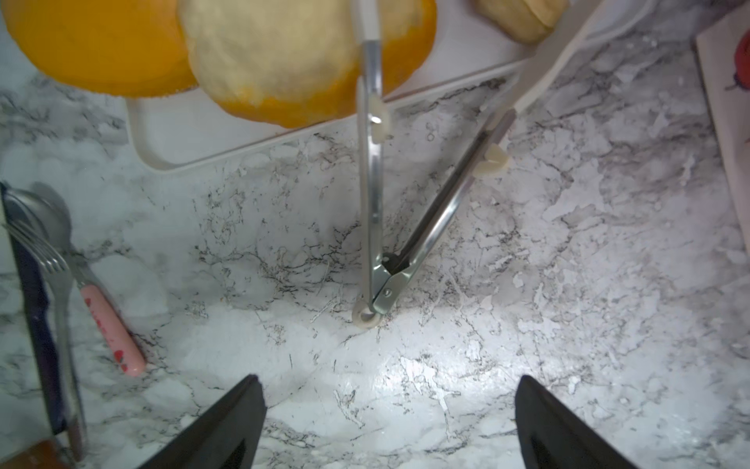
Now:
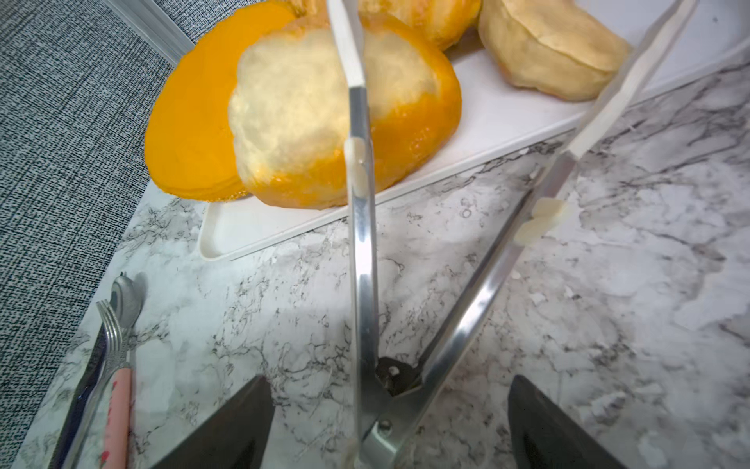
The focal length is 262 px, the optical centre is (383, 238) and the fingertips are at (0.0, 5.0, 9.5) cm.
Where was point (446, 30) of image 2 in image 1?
out of view
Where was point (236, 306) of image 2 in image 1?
[212, 218]
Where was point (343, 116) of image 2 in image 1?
[342, 48]
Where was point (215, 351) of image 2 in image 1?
[203, 259]
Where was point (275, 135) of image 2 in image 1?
[269, 59]
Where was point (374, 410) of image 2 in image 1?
[380, 282]
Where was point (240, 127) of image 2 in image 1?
[211, 36]
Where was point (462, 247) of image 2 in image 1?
[426, 167]
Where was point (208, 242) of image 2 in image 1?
[146, 149]
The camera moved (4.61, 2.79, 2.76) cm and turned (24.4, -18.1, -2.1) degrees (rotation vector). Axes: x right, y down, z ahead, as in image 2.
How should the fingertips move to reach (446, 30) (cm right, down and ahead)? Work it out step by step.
Same point in image 1: out of view, so can't triangulate
Estimated depth ≈ 15.9 cm
Right of the camera ≈ 3.8 cm
Down from the camera ≈ -11.9 cm
From the fingertips = (right, down, depth) − fingertips = (3.8, -11.9, 15.9) − (0.0, 5.0, 9.5) = (3.8, -16.9, 6.4) cm
Would closing now pinch that exact spot? no
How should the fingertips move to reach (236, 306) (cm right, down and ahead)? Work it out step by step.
Same point in image 1: (212, 218)
Lens distortion: small
With the camera's turn undone = (212, 218) rotated by (-24.4, 18.1, 2.1) degrees = (307, 325)
Disparity in x = 307 − 236 = 71 px
Pixels from centre = 307 − 383 = -76 px
Depth = (focal length × move right − pixels from centre × move ahead) ÷ disparity = (262 × 4.61 − (-76) × 2.76) ÷ 71 = (1207.82 − (-209.76)) ÷ 71 = 1417.58 ÷ 71 = 20.0 cm
Right of the camera ≈ -11.2 cm
Down from the camera ≈ 4.8 cm
From the fingertips = (right, down, depth) − fingertips = (-11.2, 4.8, 20.0) − (0.0, 5.0, 9.5) = (-11.2, -0.2, 10.5) cm
Would closing now pinch that exact spot? no
